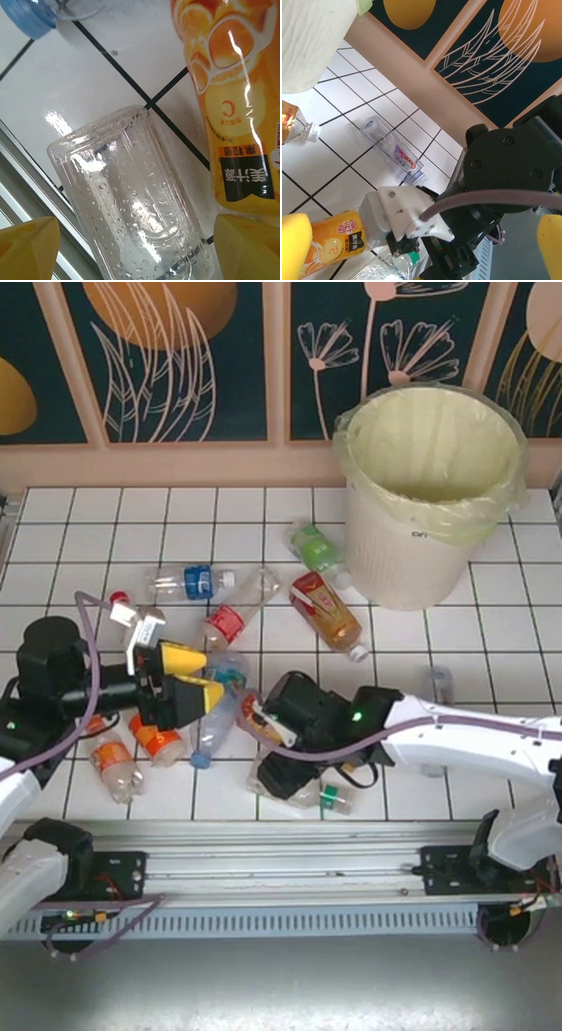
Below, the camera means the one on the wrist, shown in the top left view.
end effector to the orange-label bottle at pixel (242, 105) axial: 0.03 m
left or right from the gripper to the orange-label bottle at pixel (242, 105): right
Up/down to aim the gripper at the orange-label bottle at pixel (242, 105) (camera frame): up
